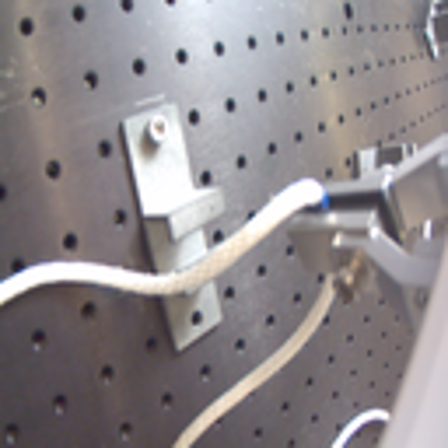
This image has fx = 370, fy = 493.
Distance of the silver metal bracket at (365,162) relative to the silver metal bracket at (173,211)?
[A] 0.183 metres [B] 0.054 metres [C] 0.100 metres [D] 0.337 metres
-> [A] 0.183 metres
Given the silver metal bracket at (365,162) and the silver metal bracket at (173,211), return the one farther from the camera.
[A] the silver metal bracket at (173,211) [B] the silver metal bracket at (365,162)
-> [B] the silver metal bracket at (365,162)
